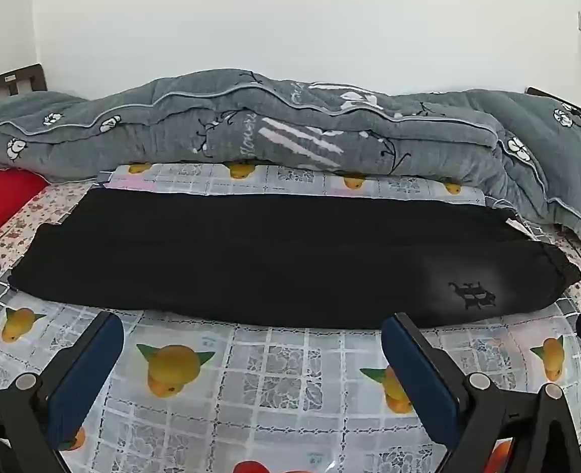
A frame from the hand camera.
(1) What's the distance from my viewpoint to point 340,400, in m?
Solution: 0.277 metres
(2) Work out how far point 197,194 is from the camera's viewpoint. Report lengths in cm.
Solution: 60.4 centimetres
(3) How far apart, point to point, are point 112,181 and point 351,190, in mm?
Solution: 533 millimetres
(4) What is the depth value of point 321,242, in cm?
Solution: 45.7 centimetres
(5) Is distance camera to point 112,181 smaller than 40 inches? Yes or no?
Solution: yes
